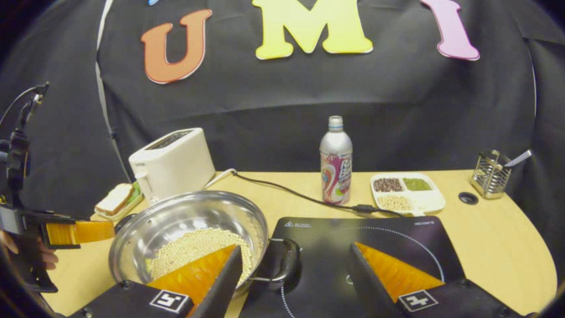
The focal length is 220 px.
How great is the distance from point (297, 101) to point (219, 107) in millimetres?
262

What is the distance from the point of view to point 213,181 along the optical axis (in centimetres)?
60.1

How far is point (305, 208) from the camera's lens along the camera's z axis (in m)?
0.446

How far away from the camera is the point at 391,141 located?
0.616 m

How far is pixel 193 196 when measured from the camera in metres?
0.358

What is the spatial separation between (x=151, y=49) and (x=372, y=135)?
91.7 cm

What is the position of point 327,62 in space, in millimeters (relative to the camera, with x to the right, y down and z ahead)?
(135, -336, 576)

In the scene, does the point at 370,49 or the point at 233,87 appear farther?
the point at 233,87

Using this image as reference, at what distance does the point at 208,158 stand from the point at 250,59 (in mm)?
382

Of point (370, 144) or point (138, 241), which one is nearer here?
point (138, 241)

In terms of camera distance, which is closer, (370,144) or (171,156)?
(171,156)

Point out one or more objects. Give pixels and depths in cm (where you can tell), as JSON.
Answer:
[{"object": "bottle", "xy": [335, 160], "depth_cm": 39.5}, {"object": "cable", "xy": [364, 209]}, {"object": "wire holder", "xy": [490, 173]}, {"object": "pot", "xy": [178, 215], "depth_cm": 34.4}, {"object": "cooktop", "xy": [370, 235], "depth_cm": 27.0}]

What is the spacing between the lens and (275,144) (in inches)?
27.85

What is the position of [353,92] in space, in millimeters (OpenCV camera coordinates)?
(214, -231, 591)

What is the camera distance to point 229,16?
1.810 ft

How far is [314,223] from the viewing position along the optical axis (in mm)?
317

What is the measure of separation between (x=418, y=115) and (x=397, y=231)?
18.92 inches

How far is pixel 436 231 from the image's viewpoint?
23.9 cm
